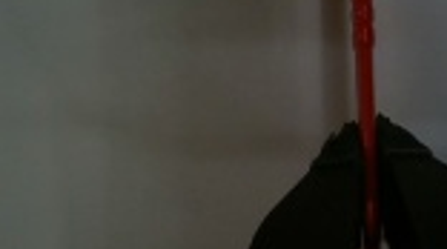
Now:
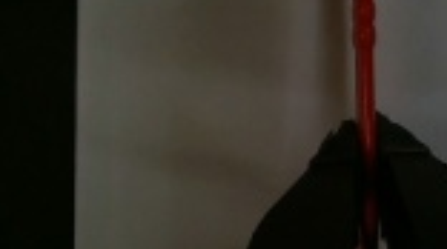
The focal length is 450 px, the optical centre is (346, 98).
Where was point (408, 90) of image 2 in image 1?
[283, 93]
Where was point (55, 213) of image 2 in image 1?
out of view
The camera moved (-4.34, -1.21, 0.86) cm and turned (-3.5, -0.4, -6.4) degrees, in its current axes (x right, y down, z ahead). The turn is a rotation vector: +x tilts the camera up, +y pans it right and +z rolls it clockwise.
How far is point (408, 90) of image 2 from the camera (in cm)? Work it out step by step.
In image 1: (283, 93)
Lens distortion: small
Corrected for the turn = (283, 93) rotated by (3.5, 0.4, 6.4) degrees = (288, 59)
Shift in x = 288 - 408 = -120 px
Pixels from centre = 288 - 346 = -58 px
Depth = (focal length × move right - pixels from centre × move ahead) / shift = (450 × (-4.34) - (-58) × 0.86) / (-120) = (-1953 - (-49.88)) / (-120) = -1903.12 / (-120) = 15.9 cm
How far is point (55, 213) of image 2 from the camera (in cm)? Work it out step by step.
In image 1: out of view, so can't triangulate
Estimated depth ≈ 17.9 cm
